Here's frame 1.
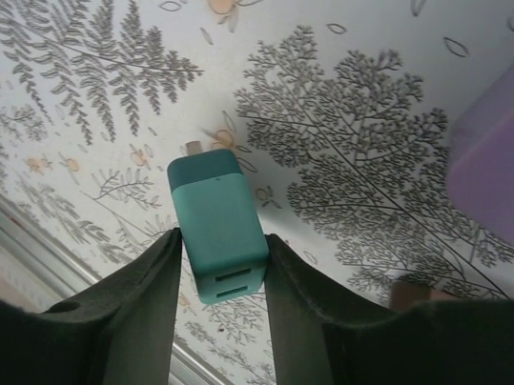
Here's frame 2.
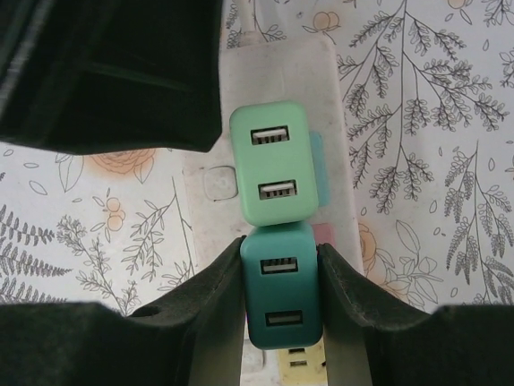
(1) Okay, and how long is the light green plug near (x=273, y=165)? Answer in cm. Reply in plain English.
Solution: I'd put the light green plug near (x=273, y=165) at 3.9 centimetres.
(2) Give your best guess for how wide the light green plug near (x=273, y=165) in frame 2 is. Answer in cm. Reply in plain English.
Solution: I'd say 2.6 centimetres.
